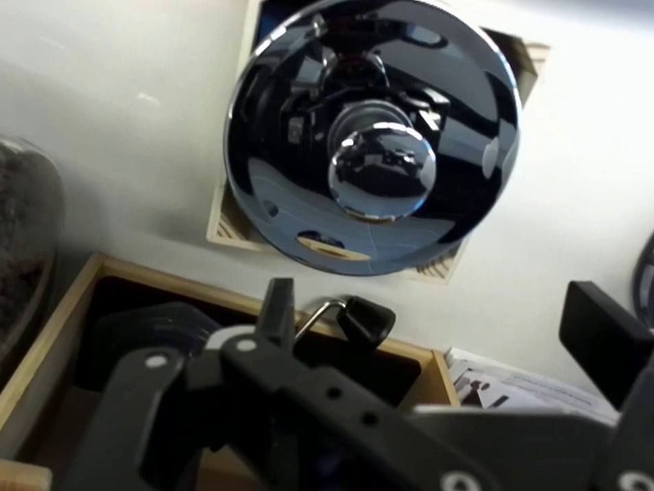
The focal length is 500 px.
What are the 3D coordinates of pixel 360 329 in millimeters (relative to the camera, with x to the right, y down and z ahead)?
(22, 55, 327)

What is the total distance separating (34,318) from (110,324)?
0.170 ft

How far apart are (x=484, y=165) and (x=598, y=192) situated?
0.146 metres

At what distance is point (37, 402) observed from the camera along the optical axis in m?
0.250

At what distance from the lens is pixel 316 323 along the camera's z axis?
0.344 meters

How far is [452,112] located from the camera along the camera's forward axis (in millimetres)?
205

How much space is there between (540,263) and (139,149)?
10.57 inches

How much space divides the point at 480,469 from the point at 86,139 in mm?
279

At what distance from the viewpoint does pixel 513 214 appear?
0.323 metres

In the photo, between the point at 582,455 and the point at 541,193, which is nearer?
the point at 582,455

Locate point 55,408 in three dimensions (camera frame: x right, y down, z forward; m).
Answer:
(-0.166, 0.100, 0.308)

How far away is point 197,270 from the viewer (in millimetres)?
330

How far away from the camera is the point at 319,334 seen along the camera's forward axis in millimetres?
347

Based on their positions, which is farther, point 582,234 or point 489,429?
point 582,234

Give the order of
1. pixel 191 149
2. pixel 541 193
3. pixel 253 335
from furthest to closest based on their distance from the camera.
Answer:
pixel 541 193
pixel 191 149
pixel 253 335

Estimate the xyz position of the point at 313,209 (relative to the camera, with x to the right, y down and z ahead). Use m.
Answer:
(-0.006, -0.016, 0.228)

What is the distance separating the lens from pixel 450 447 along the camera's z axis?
75 millimetres

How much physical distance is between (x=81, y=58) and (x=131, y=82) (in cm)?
2.6

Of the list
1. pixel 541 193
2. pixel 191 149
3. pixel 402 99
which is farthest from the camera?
pixel 541 193

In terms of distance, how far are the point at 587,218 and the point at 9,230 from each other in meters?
0.326

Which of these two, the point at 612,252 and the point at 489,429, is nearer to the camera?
the point at 489,429

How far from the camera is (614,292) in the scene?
0.359 m

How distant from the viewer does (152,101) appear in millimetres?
273
